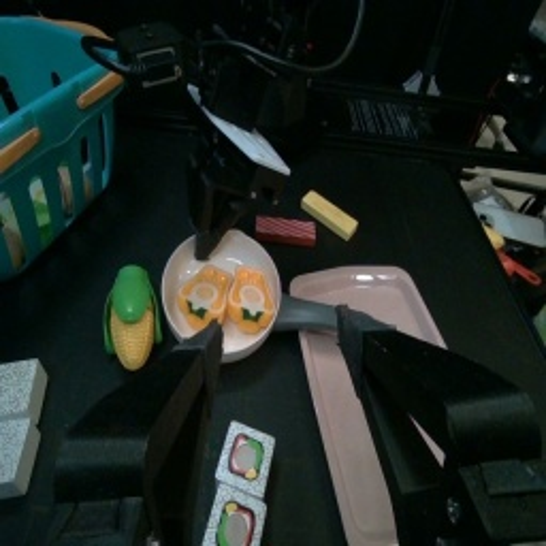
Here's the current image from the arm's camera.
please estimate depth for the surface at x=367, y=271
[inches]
15.9
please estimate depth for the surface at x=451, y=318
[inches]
15.4
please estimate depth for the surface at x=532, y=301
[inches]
30.2
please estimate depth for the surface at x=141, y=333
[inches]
11.8
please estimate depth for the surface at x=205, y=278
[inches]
14.0
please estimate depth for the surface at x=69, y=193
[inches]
15.0
